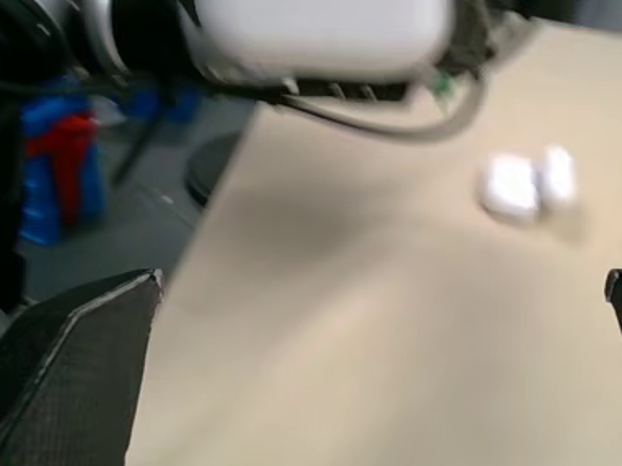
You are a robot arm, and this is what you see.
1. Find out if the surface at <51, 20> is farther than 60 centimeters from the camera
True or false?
False
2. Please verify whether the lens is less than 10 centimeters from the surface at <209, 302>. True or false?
False
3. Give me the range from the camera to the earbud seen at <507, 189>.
Maybe 37.0 centimeters.
